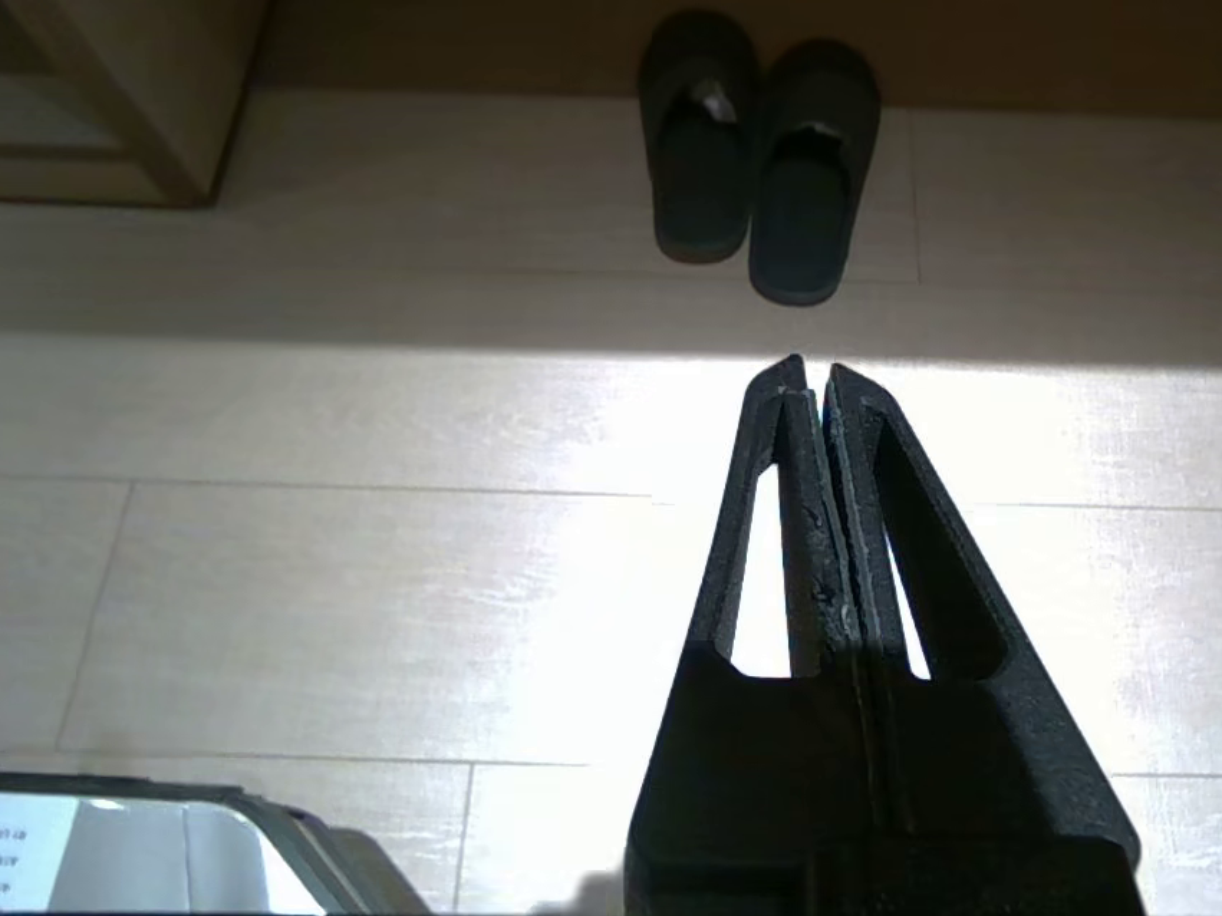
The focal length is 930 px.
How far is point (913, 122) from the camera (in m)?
0.849
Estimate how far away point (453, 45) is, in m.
0.866
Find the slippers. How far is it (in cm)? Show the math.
Position in the image: (757, 150)
Edge pixels: (642, 131), (863, 186)
Apparent size = √((863 − 642)² + (186 − 131)²) = 228 px
Real size ≈ 20.2 cm
Distance from the camera = focal length × real size / apparent size = 930 × 20.2 / 228 = 82.4 cm
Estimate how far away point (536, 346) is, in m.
0.753
